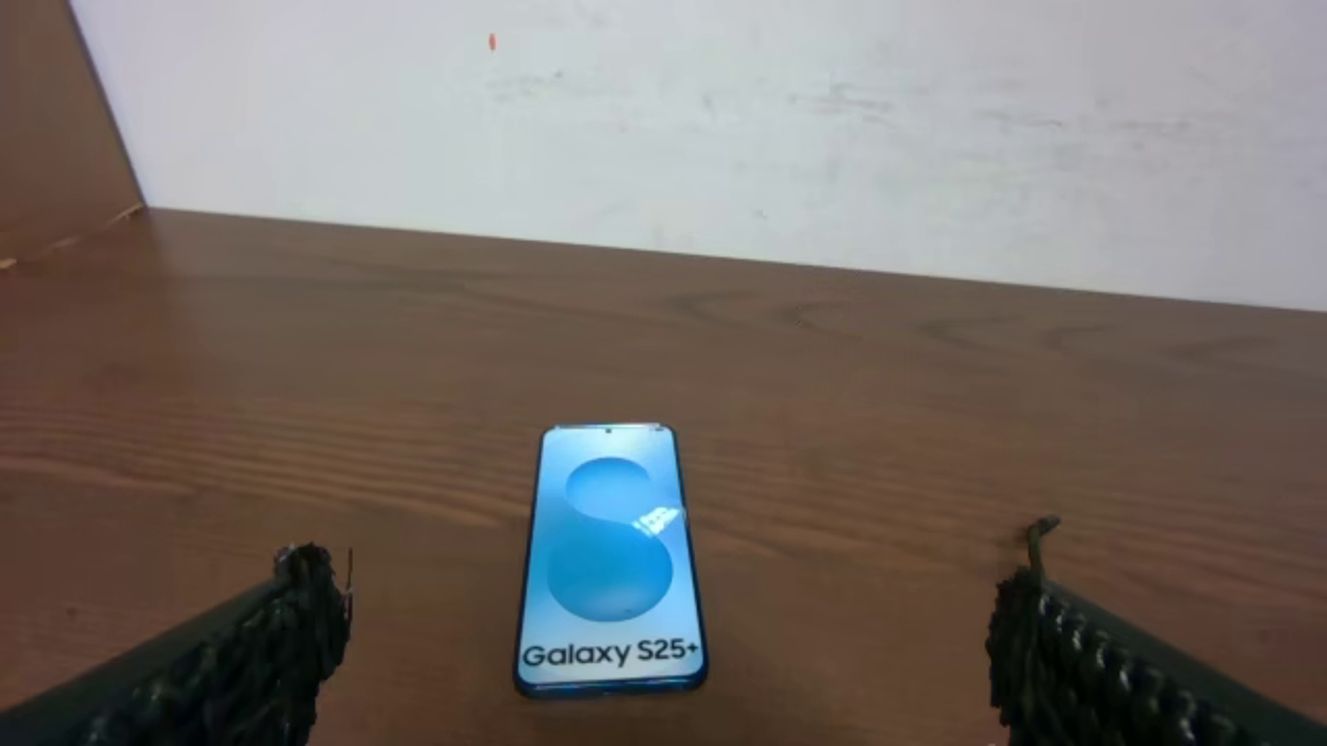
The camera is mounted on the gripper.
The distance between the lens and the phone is 10.6 inches.
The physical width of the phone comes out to 2.9 inches.
